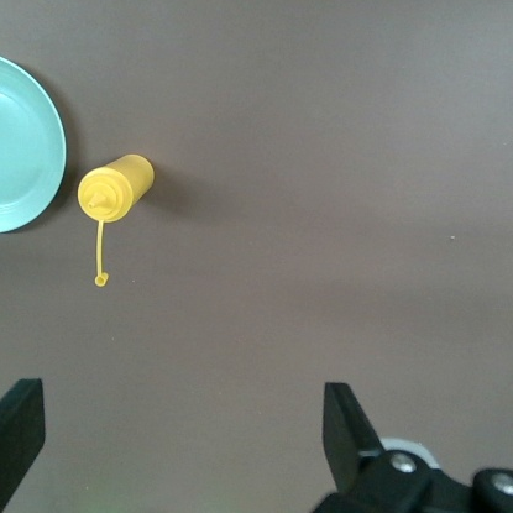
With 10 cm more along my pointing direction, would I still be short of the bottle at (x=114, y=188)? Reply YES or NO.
YES
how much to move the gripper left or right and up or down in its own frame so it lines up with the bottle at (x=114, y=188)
2.9 in to the left; 2.2 in up
